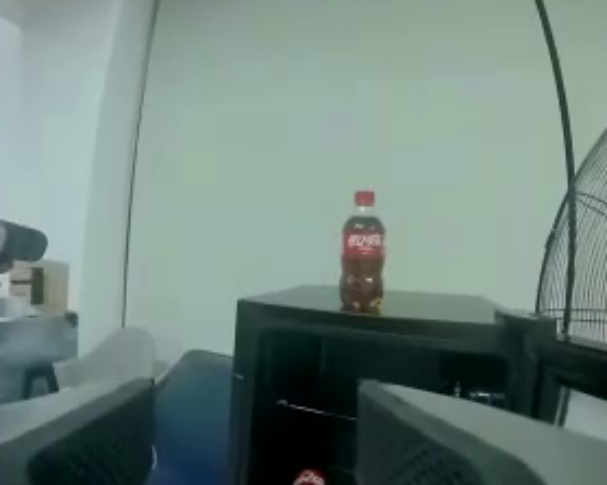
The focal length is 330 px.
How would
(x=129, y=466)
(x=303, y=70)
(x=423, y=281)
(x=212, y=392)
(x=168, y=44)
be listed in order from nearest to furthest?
(x=129, y=466) → (x=212, y=392) → (x=423, y=281) → (x=303, y=70) → (x=168, y=44)

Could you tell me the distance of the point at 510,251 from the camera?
0.922 m

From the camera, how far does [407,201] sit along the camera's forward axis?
3.335 ft

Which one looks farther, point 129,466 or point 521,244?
point 521,244

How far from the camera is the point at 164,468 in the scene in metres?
0.774

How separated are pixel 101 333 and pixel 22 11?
2328 millimetres

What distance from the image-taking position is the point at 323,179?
1102 millimetres

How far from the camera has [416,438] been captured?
0.070 meters

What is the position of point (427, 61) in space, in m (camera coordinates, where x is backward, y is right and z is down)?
(-0.997, 0.431, -0.595)

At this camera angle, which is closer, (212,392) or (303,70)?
(212,392)

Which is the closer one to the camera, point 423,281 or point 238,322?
point 238,322

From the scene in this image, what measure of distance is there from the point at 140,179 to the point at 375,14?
1.200 m

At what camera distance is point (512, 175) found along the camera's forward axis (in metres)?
0.922

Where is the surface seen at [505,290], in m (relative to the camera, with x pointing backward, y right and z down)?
(-0.922, 0.603, 0.146)

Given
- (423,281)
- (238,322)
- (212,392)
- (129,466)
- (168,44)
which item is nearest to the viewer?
(129,466)

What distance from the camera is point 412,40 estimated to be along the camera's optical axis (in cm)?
101.2

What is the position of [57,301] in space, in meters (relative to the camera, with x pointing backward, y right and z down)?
(-1.182, -1.055, 0.273)

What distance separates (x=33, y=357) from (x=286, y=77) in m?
1.425

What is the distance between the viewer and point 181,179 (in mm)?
1285

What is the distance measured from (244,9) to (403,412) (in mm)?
1575

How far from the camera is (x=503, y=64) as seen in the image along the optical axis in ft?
3.026

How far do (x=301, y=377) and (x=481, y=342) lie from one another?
31.5cm

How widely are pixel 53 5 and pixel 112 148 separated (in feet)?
4.520
